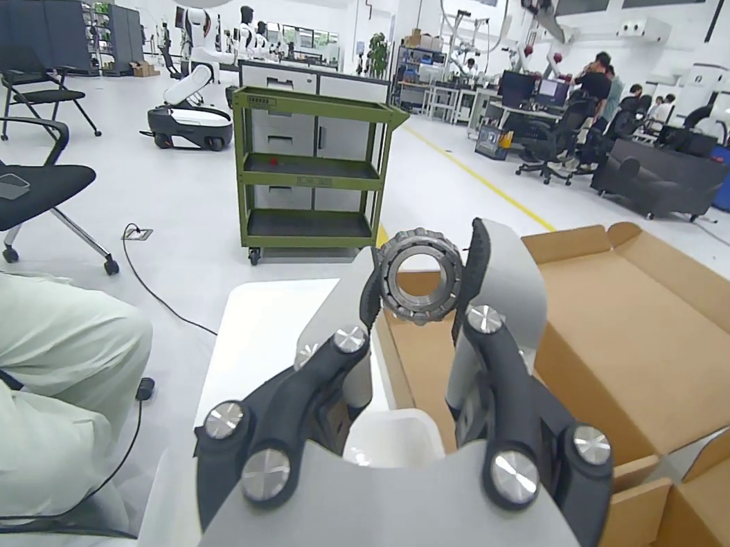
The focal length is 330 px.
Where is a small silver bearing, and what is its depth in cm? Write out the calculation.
Location: (417, 308)
Edges: (421, 228), (421, 324)
Span in pixels = 324 − 228 = 96 px
True span ≈ 3.6 cm
Depth = focal length × true span / span in pixels = 330 × 3.6 / 96 = 12.4 cm
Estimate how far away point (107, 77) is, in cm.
497.8
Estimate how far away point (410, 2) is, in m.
5.031
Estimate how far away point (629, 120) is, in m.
3.367
